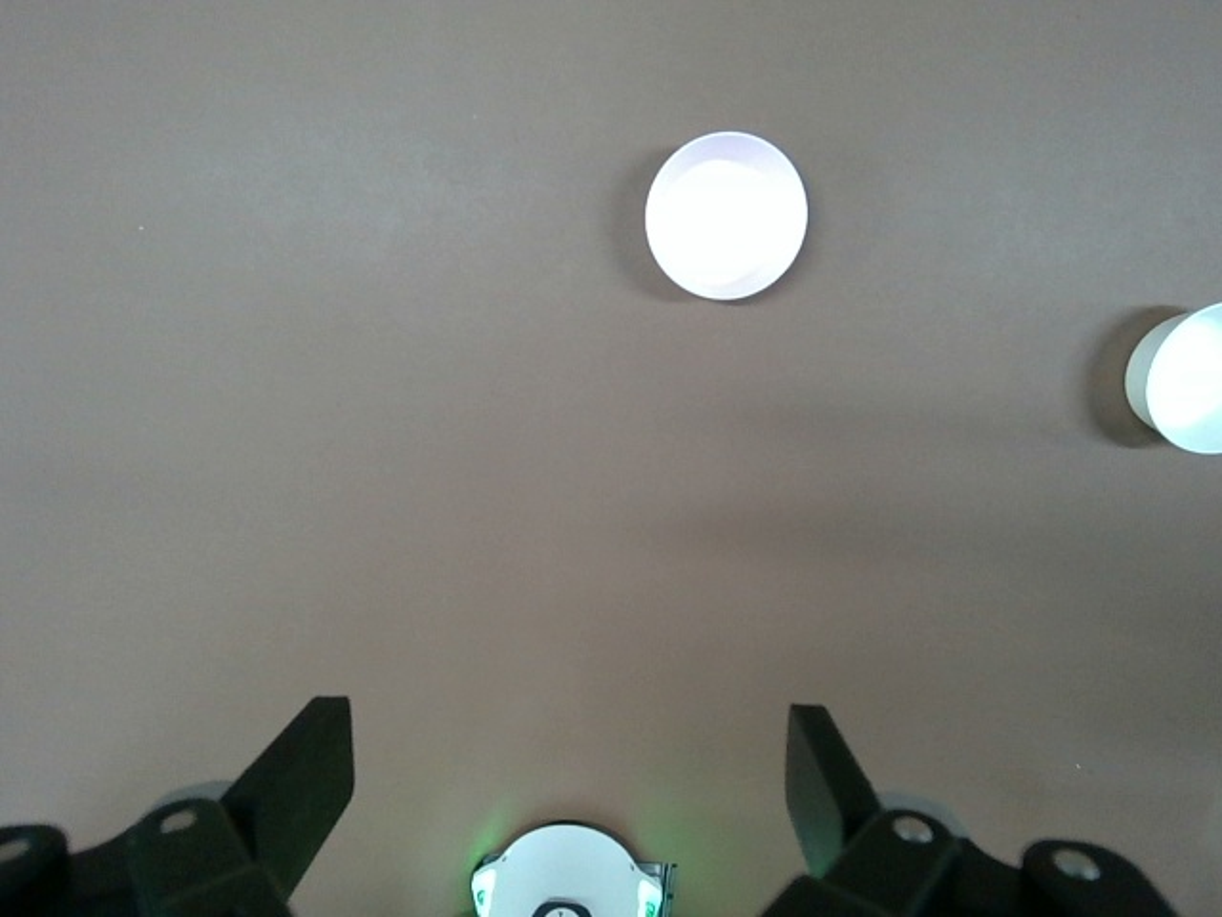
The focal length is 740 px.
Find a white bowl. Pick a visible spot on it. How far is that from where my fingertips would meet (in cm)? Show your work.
Where the fingertips would meet: pixel (570, 746), depth ≈ 16.4 cm
White bowl: pixel (1184, 379), depth ≈ 59.2 cm
Forward = object depth − fingertip depth = 59.2 − 16.4 = 42.8 cm
Right of the fingertips ≈ 46.9 cm
Down from the fingertips ≈ -13.3 cm
Total distance = √(forward² + right² + down²) = √(42.8² + 46.9² + (-13.3)²) = 64.9 cm
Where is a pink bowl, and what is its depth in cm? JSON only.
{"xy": [728, 216], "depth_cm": 59.1}
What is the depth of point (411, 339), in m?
0.617
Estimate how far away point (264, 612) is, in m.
0.677
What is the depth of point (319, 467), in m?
0.644
